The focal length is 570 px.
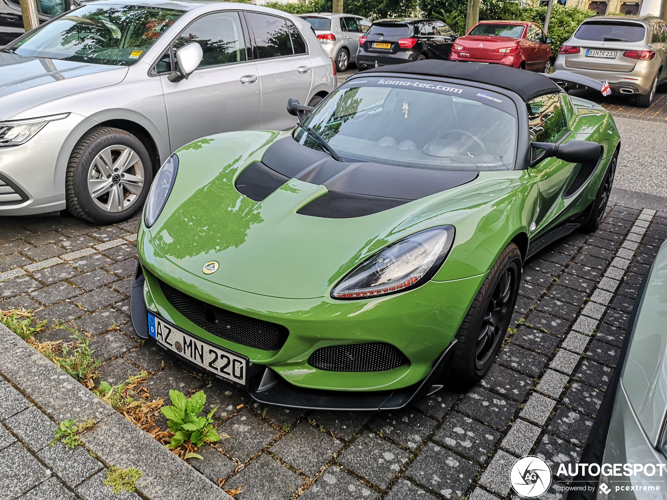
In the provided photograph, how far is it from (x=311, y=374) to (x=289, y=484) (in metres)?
0.44

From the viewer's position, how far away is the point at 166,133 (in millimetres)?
4844

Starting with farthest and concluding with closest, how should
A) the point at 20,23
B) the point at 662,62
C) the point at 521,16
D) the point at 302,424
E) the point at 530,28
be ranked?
1. the point at 521,16
2. the point at 530,28
3. the point at 662,62
4. the point at 20,23
5. the point at 302,424

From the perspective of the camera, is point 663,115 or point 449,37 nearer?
point 663,115

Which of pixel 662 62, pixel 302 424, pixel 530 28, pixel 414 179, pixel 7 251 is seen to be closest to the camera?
pixel 302 424

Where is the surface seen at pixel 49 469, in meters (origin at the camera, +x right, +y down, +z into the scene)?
(-1.05, 0.82, 2.11)

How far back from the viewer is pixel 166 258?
2.64 m

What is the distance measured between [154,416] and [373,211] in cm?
137

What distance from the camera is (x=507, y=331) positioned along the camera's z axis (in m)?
3.38

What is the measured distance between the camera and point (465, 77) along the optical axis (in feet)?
12.2

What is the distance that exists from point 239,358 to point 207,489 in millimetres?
529

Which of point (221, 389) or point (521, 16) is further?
point (521, 16)

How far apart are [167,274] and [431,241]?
1.20m

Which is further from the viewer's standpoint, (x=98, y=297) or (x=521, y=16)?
(x=521, y=16)

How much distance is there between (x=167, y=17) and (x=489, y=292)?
12.9 feet

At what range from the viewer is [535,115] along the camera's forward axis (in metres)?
3.67

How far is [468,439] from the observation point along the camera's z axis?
252 cm

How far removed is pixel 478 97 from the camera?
3537mm

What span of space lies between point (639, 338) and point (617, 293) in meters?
2.19

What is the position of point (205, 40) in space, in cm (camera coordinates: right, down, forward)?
(-117, -191, 519)

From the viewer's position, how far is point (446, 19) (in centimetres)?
2389

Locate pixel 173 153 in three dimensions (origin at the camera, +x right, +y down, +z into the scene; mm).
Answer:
(-1030, -620, 3658)

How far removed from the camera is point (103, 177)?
4.40 meters
